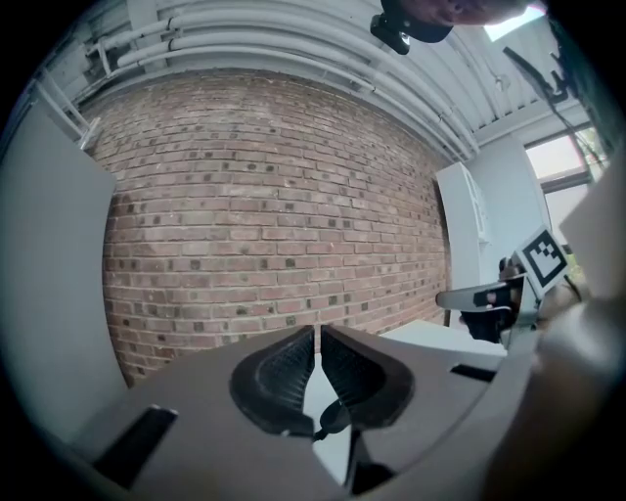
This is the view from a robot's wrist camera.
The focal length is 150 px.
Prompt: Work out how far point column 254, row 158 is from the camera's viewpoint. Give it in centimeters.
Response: Approximately 56.8 cm.

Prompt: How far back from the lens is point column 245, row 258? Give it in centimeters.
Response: Its depth is about 52.6 cm.

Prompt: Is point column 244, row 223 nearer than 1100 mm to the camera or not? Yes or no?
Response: Yes.

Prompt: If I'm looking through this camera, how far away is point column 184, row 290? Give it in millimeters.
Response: Approximately 430 mm.

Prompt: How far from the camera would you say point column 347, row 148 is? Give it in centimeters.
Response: That's 76.1 cm.

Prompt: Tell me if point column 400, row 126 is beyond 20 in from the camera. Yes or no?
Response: Yes.

